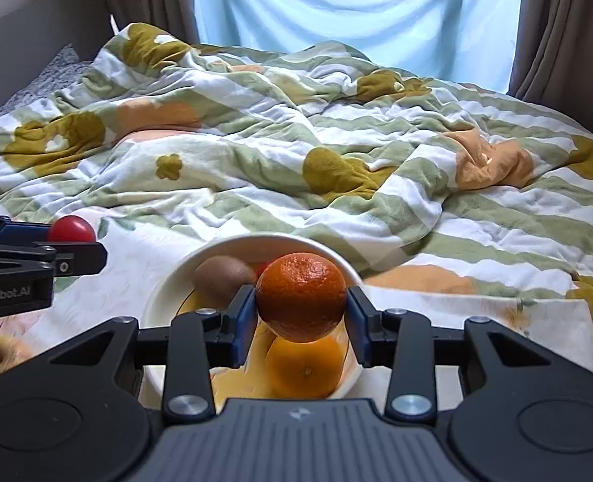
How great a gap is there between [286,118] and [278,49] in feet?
2.489

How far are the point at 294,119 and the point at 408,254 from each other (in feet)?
1.427

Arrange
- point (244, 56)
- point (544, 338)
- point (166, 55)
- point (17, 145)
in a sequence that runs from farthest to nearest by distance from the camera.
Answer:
1. point (244, 56)
2. point (166, 55)
3. point (17, 145)
4. point (544, 338)

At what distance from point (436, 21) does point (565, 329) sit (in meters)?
1.248

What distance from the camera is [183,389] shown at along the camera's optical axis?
6.6 centimetres

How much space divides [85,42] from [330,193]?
1330 mm

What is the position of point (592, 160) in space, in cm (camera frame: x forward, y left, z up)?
(75.6, -77.7, 19.0)

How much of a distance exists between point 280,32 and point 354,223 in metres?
1.153

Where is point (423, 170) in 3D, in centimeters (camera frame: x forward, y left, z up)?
(69.1, -24.4, 13.1)

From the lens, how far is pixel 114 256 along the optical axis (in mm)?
411

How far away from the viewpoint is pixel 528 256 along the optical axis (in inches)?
23.08

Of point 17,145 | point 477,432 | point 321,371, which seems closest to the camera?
point 477,432

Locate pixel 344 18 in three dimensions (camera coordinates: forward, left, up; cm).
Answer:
(125.9, -18.5, 83.9)

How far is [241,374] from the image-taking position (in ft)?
1.006

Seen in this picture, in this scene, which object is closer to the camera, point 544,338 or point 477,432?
point 477,432

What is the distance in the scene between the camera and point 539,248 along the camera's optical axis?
1.975ft

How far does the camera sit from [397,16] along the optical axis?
1187 mm

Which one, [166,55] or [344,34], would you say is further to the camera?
[344,34]

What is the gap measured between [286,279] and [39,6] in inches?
63.46

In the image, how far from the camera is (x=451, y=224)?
685mm

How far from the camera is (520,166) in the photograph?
2.396ft

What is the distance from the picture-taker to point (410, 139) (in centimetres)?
82.6

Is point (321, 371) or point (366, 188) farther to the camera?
point (366, 188)
